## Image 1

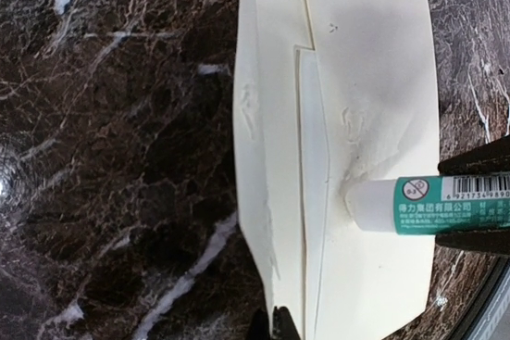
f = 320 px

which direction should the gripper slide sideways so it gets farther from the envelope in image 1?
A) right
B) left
B
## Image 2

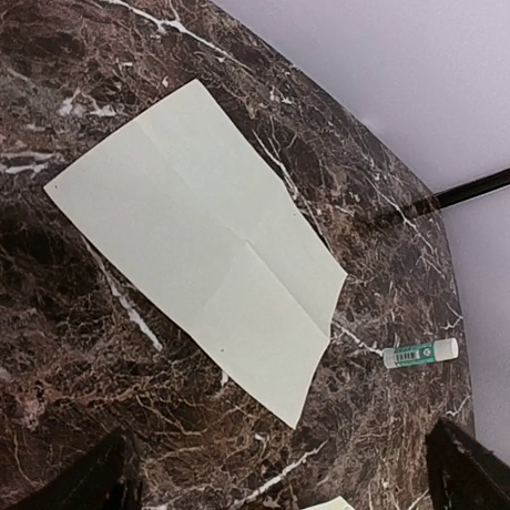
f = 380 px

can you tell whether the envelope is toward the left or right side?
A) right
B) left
B
